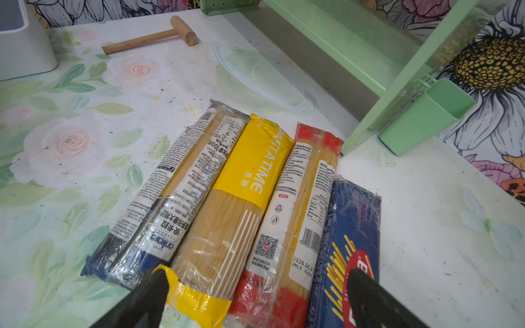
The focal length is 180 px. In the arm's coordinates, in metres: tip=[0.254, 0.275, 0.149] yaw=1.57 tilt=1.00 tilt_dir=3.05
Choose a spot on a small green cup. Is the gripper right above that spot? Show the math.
Small green cup: at (423, 113)
Where the gripper would land: (239, 283)
Offset right in the image ≈ 0.272 m
Offset up in the image ≈ 0.213 m
Image right, in the arm's axes = (cos(yaw), sin(yaw)) = (cos(1.57), sin(1.57)) = (0.001, 1.000)
Image up, in the arm's axes = (-sin(yaw), cos(yaw)) = (-1.000, 0.001)
Move = offset right × image right + offset up × image up = 0.272 × (0.001, 1.000) + 0.213 × (-1.000, 0.001) = (-0.213, 0.272) m
New position = tip + move = (0.254, 0.275) + (-0.213, 0.272) = (0.041, 0.547) m
Distance to move = √((-0.213)² + 0.272²) = 0.345 m
Lined up (within 0.02 m)? 0.345 ≥ 0.02, so no
